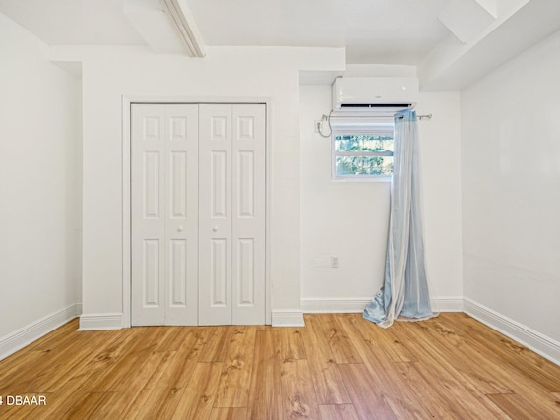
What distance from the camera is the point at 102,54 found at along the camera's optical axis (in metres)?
2.63

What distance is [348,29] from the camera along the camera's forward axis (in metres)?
2.41

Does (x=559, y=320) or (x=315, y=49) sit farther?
(x=315, y=49)

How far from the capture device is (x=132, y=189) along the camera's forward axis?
2.67 meters

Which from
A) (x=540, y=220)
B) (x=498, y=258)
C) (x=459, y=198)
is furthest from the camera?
(x=459, y=198)

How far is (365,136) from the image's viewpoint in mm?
3143

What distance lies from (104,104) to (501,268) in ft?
12.4

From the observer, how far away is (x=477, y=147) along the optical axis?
2.78 m

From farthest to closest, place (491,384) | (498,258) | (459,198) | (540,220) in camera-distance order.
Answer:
(459,198), (498,258), (540,220), (491,384)

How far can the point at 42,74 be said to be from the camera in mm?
2502

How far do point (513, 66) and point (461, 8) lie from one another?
714 millimetres

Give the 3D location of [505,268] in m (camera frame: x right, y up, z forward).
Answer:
(1.91, -0.49, 2.46)

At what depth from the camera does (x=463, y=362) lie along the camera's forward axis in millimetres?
2018

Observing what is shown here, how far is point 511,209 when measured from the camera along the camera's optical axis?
94.0 inches

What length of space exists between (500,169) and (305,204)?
1737 mm

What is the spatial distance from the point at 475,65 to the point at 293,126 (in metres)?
1.64

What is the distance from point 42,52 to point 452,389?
398cm

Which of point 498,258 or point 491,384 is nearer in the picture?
point 491,384

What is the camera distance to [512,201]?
93.6 inches

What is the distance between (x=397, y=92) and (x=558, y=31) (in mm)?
1152

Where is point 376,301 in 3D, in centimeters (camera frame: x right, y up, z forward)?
(97, -92, 291)

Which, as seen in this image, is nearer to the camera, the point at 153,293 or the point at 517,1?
the point at 517,1

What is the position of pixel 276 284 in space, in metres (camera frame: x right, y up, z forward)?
(-0.03, -0.69, 2.69)
